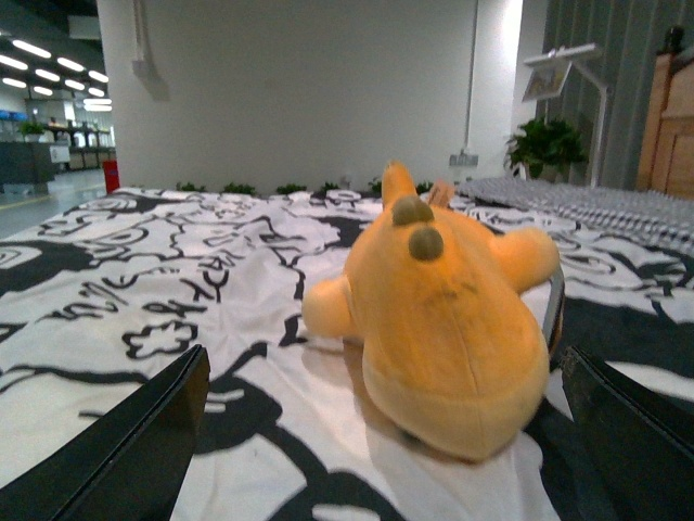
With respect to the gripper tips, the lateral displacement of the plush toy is 38 mm to the right.
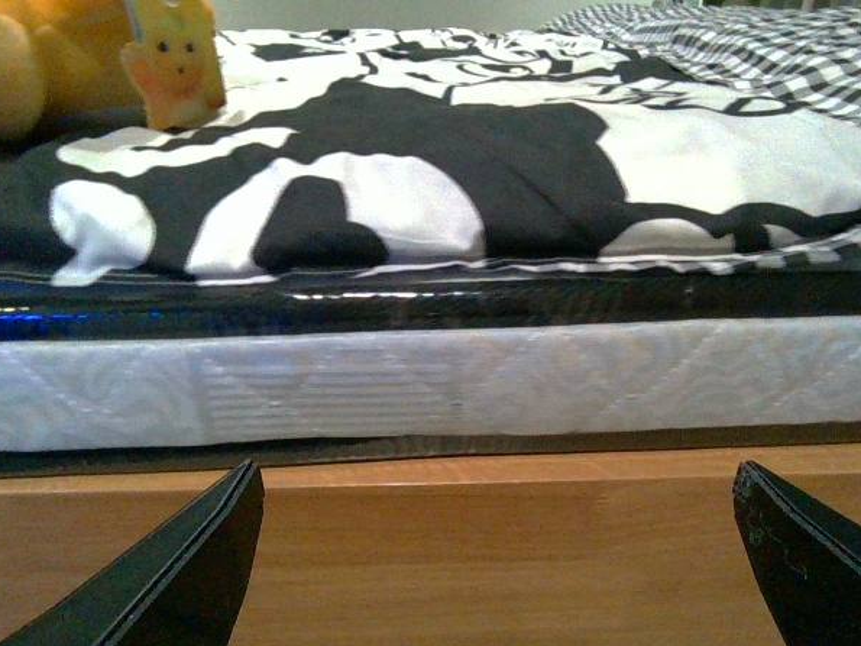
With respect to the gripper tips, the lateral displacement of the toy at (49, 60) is 213 mm to the left.
